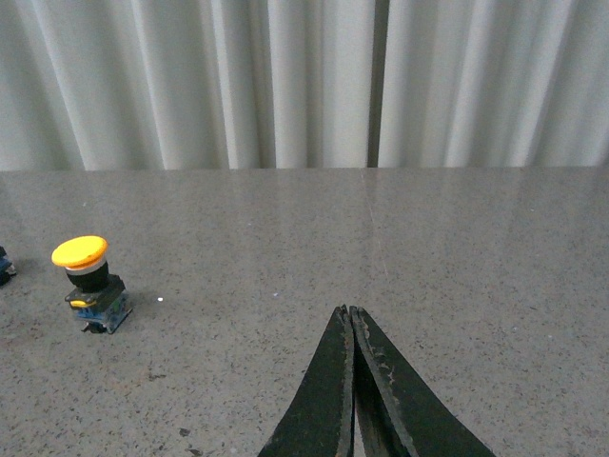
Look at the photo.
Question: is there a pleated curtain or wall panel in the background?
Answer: yes, there's a pleated curtain-like backdrop behind the surface.

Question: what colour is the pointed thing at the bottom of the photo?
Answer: black or very dark grey

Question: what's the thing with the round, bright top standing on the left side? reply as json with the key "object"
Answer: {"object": "a small device that looks like a push button, with a round cap on a dark base"}

Question: the depth at the surface at (495, 198)? A rough figure will do. Reply in plain English.
Answer: It's about 540 mm away.

Question: Looking at this photo, what's the depth of the surface at (149, 386)? A rough figure will do. Reply in plain English.
Answer: That's 274 mm.

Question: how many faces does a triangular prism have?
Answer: a triangular prism has five faces.

Question: Along the optical axis, what's the offset from the yellow button near (88, 282) to the surface at (509, 230)? A rough figure will do. Reply in plain English.
Answer: My estimate is 164 mm.

